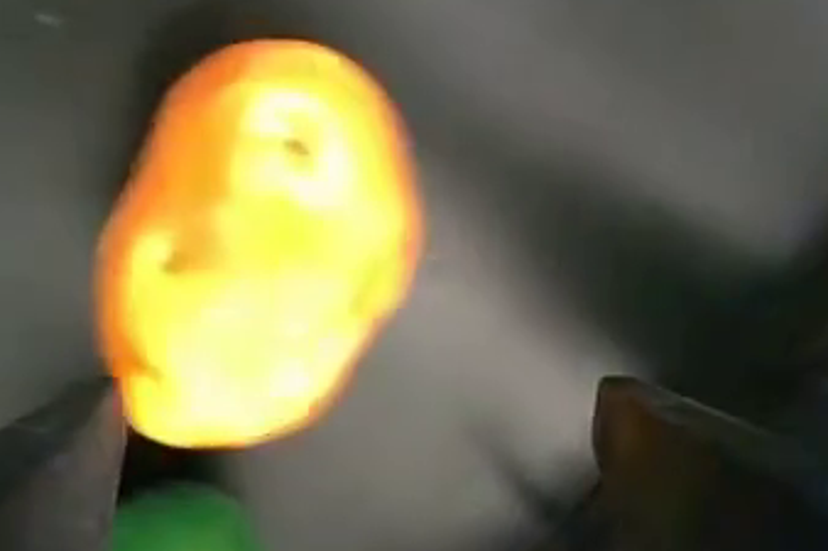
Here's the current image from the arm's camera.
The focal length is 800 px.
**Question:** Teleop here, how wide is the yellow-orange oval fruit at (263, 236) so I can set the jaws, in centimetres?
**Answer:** 6.4 centimetres

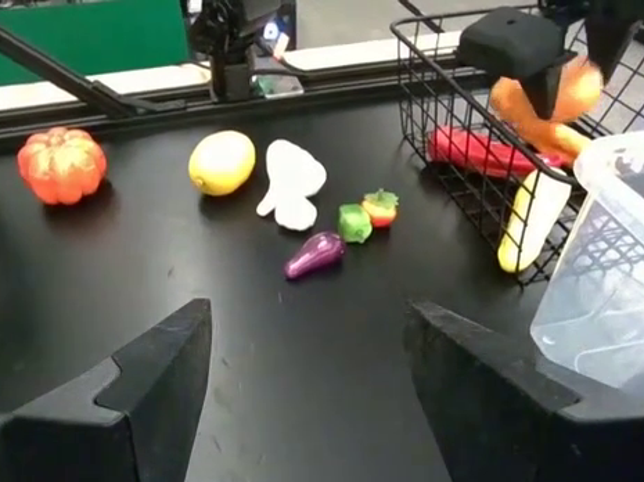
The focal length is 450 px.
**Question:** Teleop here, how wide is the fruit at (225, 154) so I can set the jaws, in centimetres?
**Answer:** 7.0 centimetres

